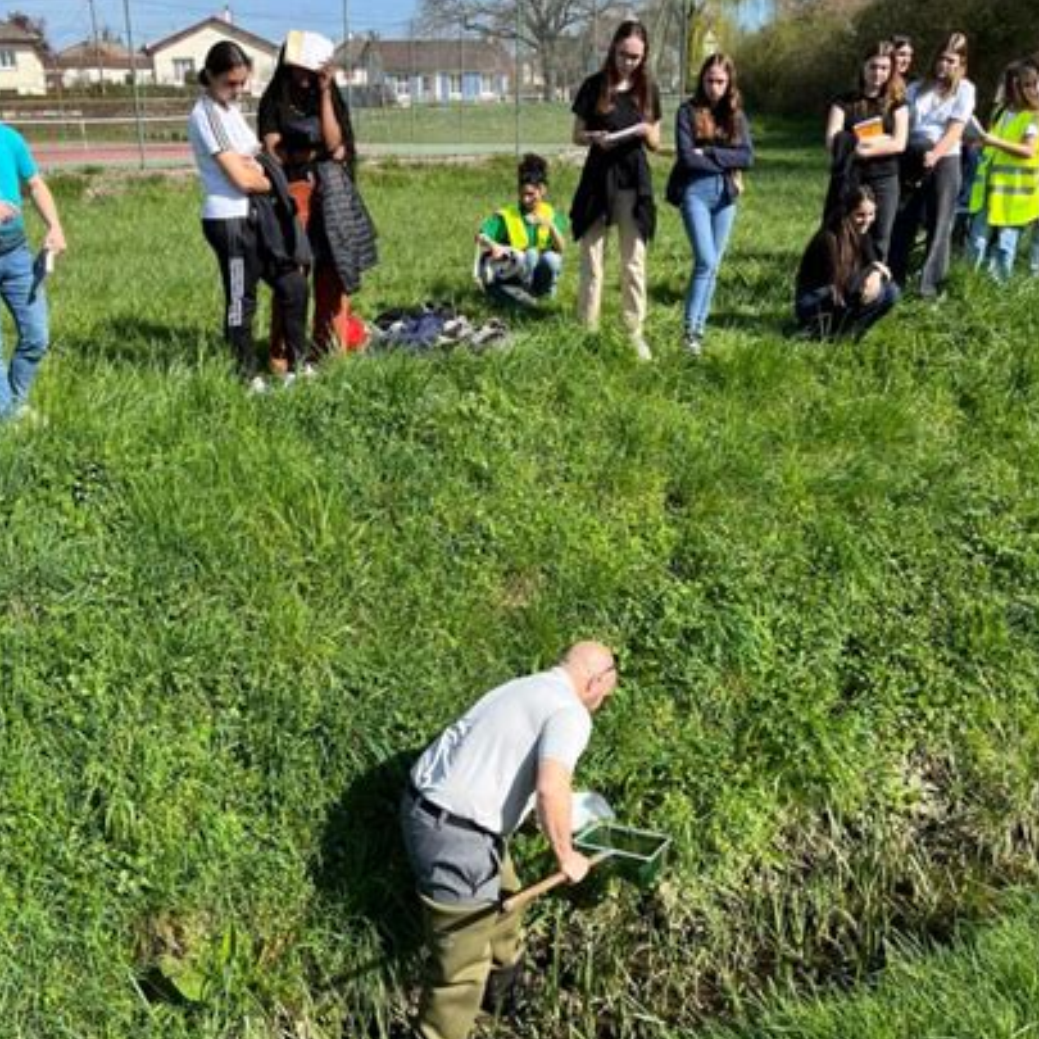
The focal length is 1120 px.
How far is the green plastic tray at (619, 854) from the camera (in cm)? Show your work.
Endpoints: (574, 839), (664, 862)
Physical span ≈ 29.8 cm
Span in the image = √((664 - 574)² + (862 - 839)²) = 93 px
Distance from the camera = focal length · physical span / span in the image = 1120 · 29.8 / 93 = 358.9 cm
